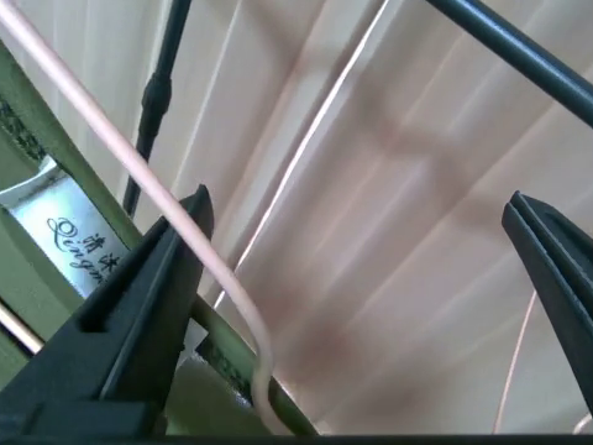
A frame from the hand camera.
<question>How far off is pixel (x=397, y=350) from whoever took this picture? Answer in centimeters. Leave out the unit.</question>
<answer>81.3</answer>
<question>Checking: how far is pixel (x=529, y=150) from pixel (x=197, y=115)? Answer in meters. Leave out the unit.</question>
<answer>0.633</answer>
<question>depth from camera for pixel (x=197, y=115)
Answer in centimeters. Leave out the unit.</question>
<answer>85.4</answer>
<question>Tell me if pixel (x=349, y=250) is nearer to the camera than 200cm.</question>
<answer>Yes</answer>
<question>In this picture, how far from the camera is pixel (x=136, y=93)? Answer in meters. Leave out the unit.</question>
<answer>0.929</answer>
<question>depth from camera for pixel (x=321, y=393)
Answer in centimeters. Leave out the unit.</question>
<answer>102.8</answer>
